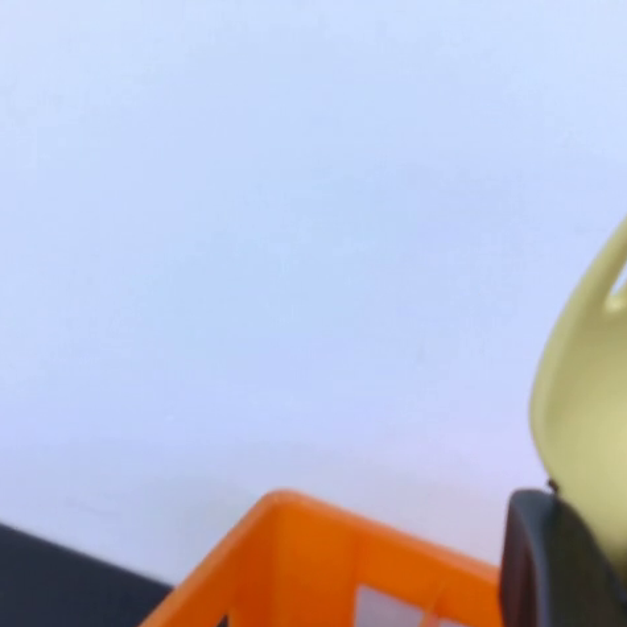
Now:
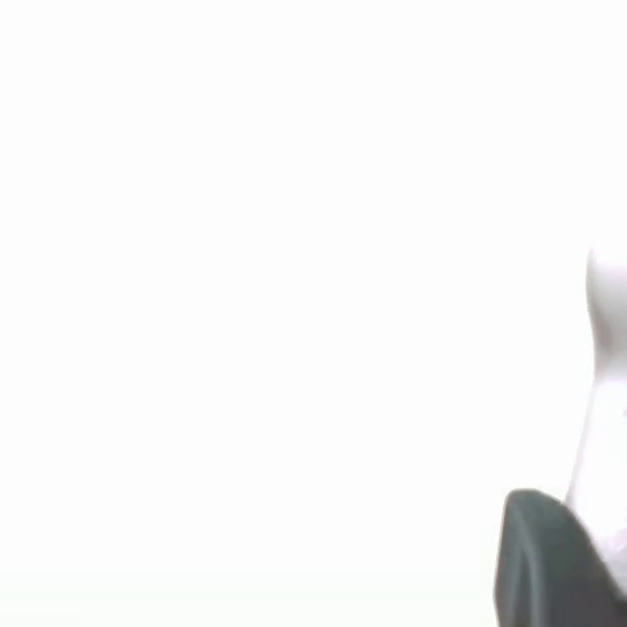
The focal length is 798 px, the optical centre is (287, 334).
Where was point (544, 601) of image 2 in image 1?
on the gripper
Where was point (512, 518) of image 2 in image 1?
on the gripper
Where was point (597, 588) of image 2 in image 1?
on the gripper
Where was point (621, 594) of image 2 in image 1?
on the gripper
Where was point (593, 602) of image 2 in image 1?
on the gripper
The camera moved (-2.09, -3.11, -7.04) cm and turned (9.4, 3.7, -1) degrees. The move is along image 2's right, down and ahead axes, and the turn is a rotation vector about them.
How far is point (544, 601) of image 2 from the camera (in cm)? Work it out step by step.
Same point in image 1: it moves with the camera, so can't triangulate
Estimated depth ≈ 8.5 cm
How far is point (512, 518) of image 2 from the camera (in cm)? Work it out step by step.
Same point in image 1: it moves with the camera, so can't triangulate
Estimated depth ≈ 10.9 cm
